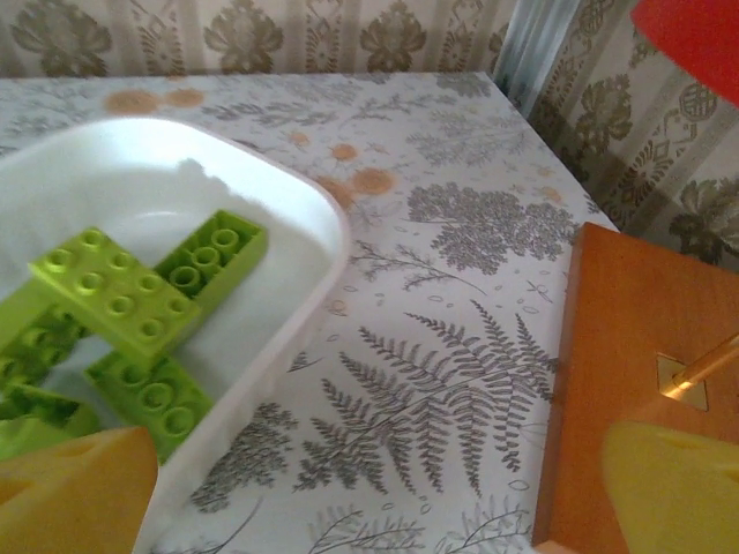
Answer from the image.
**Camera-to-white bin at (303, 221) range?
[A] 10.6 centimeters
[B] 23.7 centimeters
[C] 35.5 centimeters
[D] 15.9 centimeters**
[B]

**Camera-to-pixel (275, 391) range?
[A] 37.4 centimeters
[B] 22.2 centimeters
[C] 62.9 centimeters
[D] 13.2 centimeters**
[B]

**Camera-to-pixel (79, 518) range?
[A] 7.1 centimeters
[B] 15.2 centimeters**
[A]

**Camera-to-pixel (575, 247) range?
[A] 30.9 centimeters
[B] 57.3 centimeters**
[A]

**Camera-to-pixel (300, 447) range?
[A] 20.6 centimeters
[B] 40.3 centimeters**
[A]

